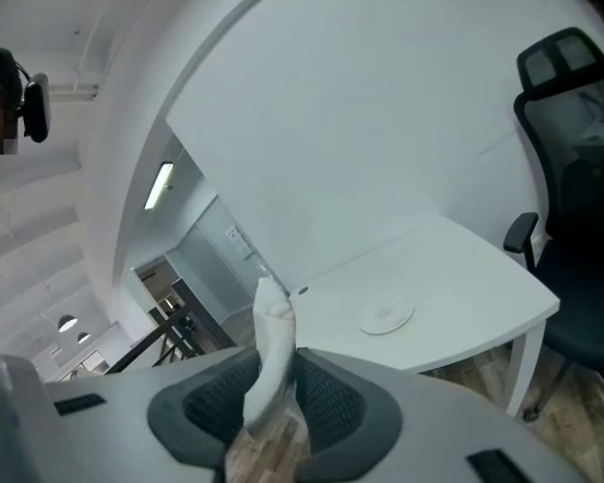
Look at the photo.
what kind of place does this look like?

it looks like an indoor office space with white walls and a wood-look floor.

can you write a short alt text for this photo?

a tilted wide-angle view from a gripper holding a whitish object near a desk and a black chair.

Camera distance of the plate at (386, 313)?

~1.4 feet

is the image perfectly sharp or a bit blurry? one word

blurry

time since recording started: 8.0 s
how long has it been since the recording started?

it's been 8.0 seconds since the recording started.

